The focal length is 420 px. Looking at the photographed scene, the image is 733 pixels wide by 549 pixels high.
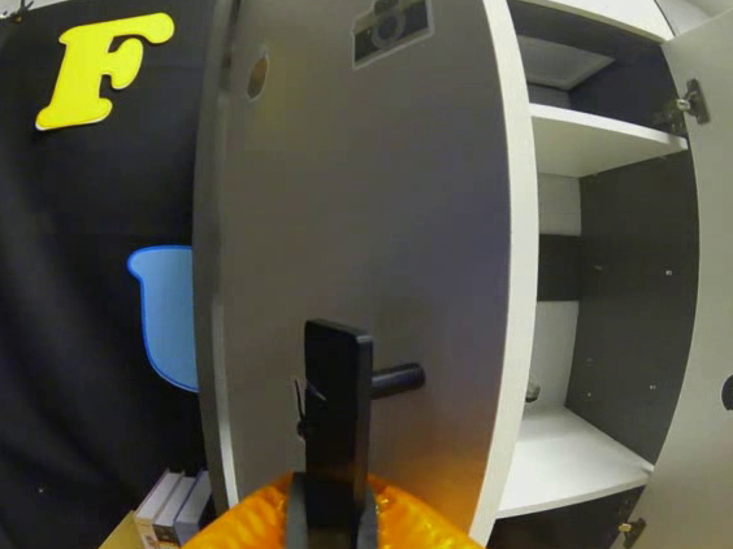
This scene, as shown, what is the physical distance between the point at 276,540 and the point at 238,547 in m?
0.010

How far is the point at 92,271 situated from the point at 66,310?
0.086 meters

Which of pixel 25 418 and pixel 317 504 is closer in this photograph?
pixel 317 504

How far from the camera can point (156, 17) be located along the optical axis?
1.599ft

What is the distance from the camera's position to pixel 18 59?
0.455 metres

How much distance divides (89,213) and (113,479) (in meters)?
0.514

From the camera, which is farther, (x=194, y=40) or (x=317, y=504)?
(x=194, y=40)

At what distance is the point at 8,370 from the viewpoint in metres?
0.501

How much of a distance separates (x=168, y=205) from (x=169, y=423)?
0.372 metres

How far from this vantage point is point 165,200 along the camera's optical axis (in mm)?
523

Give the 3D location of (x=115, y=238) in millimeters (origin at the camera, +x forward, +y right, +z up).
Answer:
(520, -360, 64)

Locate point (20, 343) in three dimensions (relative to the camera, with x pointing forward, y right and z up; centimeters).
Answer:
(50.1, -56.7, -12.4)

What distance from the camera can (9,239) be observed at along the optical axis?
1.585ft

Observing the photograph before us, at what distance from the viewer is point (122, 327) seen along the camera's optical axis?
1.711ft

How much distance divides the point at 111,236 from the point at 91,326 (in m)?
0.157

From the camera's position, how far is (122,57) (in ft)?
1.616

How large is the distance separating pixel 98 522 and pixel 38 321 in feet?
1.538

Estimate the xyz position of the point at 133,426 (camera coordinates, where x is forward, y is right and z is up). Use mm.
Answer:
(535, -360, -270)

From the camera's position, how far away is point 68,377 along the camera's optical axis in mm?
514

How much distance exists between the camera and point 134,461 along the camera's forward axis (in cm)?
54.2
